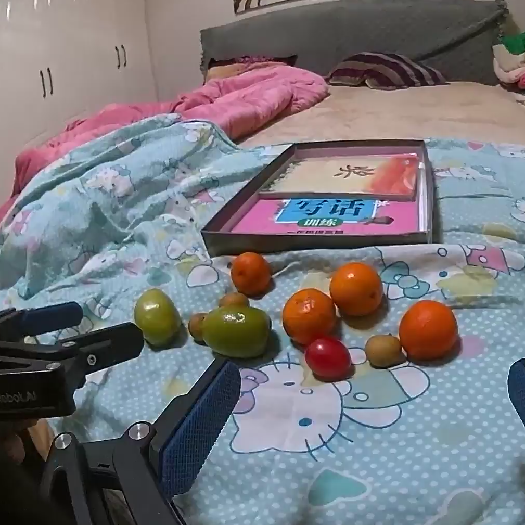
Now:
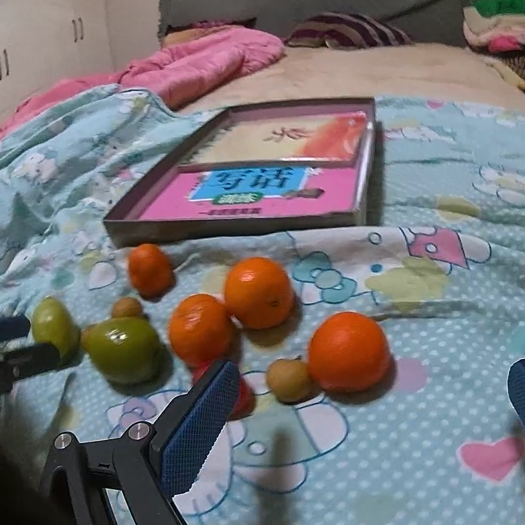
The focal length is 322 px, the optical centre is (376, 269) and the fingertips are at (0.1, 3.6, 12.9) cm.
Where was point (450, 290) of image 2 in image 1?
[497, 289]
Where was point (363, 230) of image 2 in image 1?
[433, 246]
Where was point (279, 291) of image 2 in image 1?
[375, 287]
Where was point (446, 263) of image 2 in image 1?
[494, 270]
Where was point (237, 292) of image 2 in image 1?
[342, 287]
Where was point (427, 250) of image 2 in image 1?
[480, 261]
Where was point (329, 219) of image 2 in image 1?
[407, 237]
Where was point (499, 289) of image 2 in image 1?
out of view
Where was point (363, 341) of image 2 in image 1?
[439, 321]
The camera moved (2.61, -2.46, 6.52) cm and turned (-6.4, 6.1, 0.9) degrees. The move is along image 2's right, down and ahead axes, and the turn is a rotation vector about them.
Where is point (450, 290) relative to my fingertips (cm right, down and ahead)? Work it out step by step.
In image 1: (497, 289)
Lens distortion: small
With the camera's turn undone = (497, 289) rotated by (6.4, -6.1, -0.9) degrees = (459, 251)
Disparity in y = 251 - 290 = -39 px
Pixels from centre = 251 - 269 = -18 px
Depth = (focal length * move down - pixels from centre * move ahead) / disparity = (322 * (-2.46) - (-18) * 6.52) / (-39) = (-792.12 - (-117.36)) / (-39) = -674.76 / (-39) = 17.3 cm
Right of the camera = (x - centre x) * depth / focal length = (450 - 376) * 17.3 / 322 = 4.0 cm
Down from the camera = (y - centre y) * depth / focal length = (290 - 269) * 17.3 / 322 = 1.1 cm
From the fingertips = (right, down, depth) - fingertips = (4.0, 1.1, 17.3) - (0.1, 3.6, 12.9) = (3.9, -2.5, 4.4) cm
Between the fingers? no
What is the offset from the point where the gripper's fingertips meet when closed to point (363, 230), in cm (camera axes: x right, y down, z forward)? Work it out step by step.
In image 1: (433, 246)
Lens distortion: small
With the camera's turn undone = (433, 246) rotated by (6.4, -6.1, -0.9) degrees = (398, 209)
Disparity in x = 398 - 363 = 35 px
Pixels from centre = 398 - 376 = 22 px
Depth = (focal length * move right - pixels from centre * move ahead) / disparity = (322 * 2.61 - 22 * 6.52) / 35 = (840.42 - 143.44) / 35 = 696.98 / 35 = 19.9 cm
Right of the camera = (x - centre x) * depth / focal length = (363 - 376) * 19.9 / 322 = -0.8 cm
Down from the camera = (y - centre y) * depth / focal length = (230 - 269) * 19.9 / 322 = -2.4 cm
From the fingertips = (right, down, depth) - fingertips = (-0.8, -2.4, 19.9) - (0.1, 3.6, 12.9) = (-0.9, -6.0, 7.0) cm
Between the fingers? no
